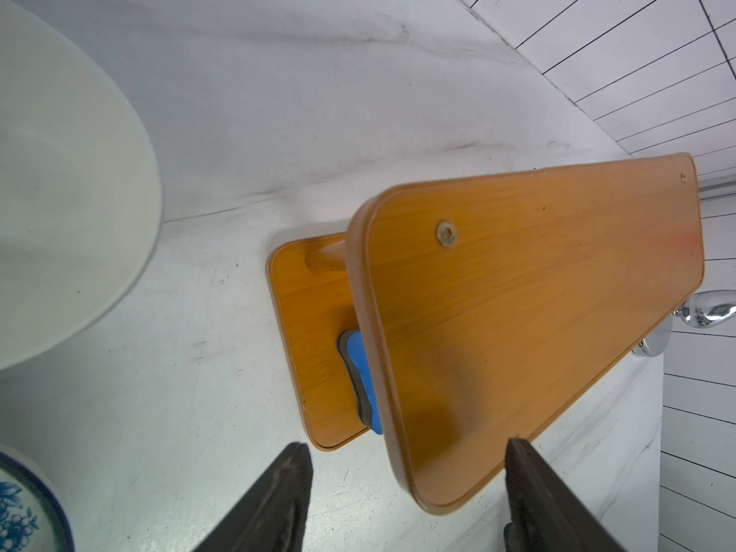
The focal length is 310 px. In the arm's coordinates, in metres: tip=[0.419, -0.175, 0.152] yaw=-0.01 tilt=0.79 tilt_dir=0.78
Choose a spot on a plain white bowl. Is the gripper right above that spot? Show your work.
Plain white bowl: at (54, 194)
Where the gripper would land: (399, 453)
Error right in the image ≈ -0.107 m
Error up in the image ≈ 0.091 m
Image right, in the arm's axes = (cos(yaw), sin(yaw)) = (cos(-0.01), sin(-0.01)) = (1.000, -0.010)
Image up, in the arm's axes = (-sin(yaw), cos(yaw)) = (0.010, 1.000)
Move = error right × image right + error up × image up = -0.107 × (1.000, -0.010) + 0.091 × (0.010, 1.000) = (-0.106, 0.092) m
Goal = tip + move = (0.419, -0.175) + (-0.106, 0.092) = (0.313, -0.083) m
Length of the move = √((-0.106)² + 0.092²) = 0.140 m
Lined up (within 0.02 m)? 0.140 ≥ 0.02, so no
